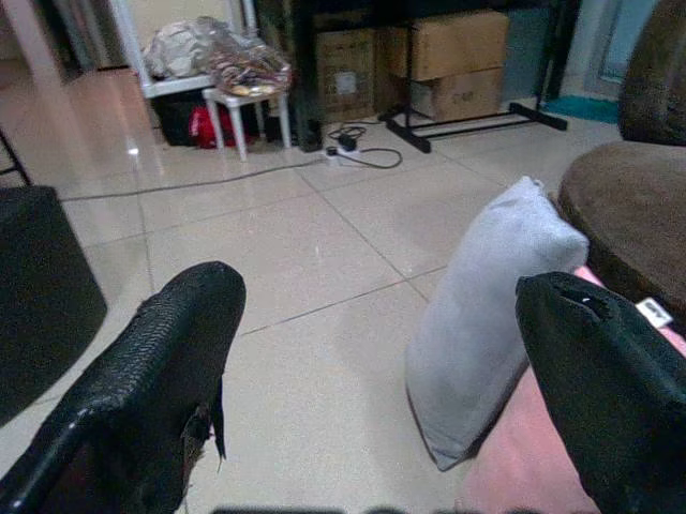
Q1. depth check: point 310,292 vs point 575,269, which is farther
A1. Point 310,292.

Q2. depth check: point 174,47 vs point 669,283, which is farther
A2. Point 174,47.

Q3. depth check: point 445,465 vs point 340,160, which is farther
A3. Point 340,160.

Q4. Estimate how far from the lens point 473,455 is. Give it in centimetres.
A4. 66.2cm.

